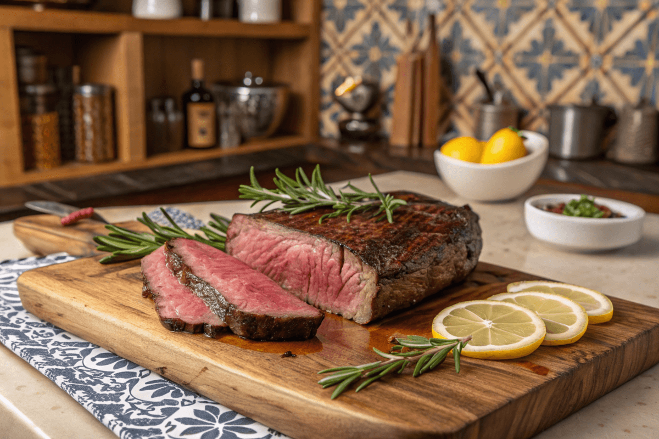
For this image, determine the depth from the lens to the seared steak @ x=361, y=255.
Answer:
54.5 cm
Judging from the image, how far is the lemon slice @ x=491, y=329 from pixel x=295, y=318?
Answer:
10.8 cm
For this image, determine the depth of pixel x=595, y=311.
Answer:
54.8 cm
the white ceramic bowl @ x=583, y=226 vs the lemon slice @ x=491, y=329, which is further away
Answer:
The white ceramic bowl
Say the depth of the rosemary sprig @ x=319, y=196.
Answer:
63.0 cm
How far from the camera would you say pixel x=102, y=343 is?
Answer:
53.5 cm
